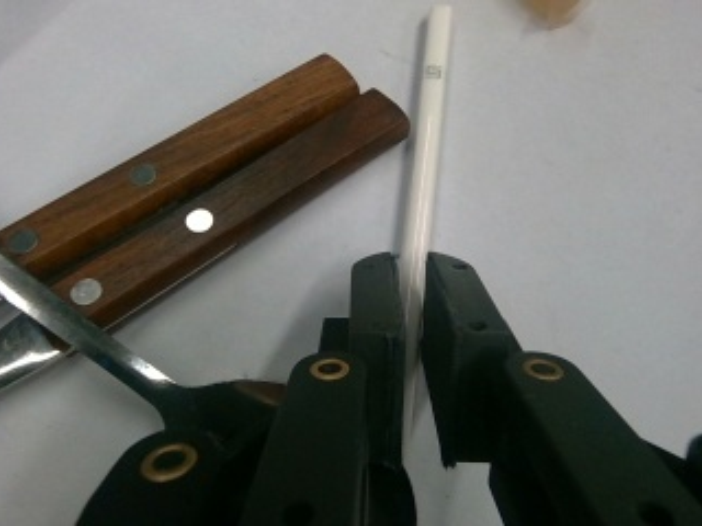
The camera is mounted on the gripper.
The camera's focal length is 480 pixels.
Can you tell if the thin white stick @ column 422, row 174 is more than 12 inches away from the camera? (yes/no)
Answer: No
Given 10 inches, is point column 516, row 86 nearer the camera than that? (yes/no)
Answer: Yes
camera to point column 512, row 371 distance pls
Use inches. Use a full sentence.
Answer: Looking through the camera, point column 512, row 371 is about 2.7 inches away.
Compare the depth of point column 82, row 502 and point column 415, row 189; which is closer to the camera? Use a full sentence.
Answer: Of the two, point column 82, row 502 and point column 415, row 189, the one nearest the camera is point column 82, row 502.
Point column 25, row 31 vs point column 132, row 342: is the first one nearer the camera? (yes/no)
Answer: No
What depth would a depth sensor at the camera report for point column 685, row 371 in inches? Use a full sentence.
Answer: Seen from the camera, point column 685, row 371 lies at a depth of 4.4 inches.
